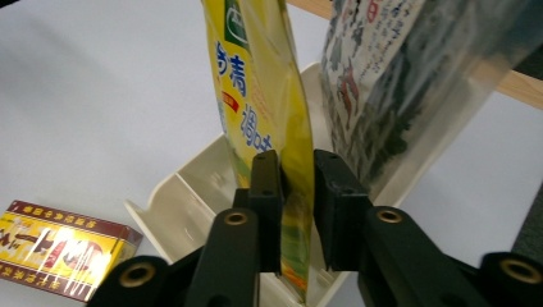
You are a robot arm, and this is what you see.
Is the spot at pixel x=83, y=187 less than 100mm away from where the picture was taken? Answer: no
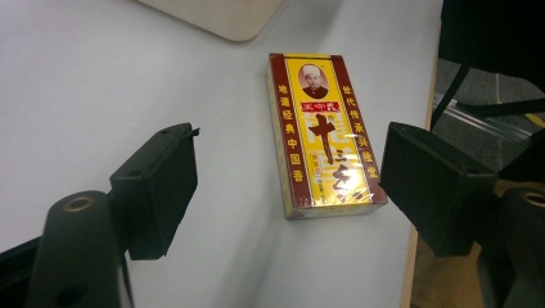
Is the spot at pixel x=379, y=26 less than 100mm away from where the picture was taken? Answer: no
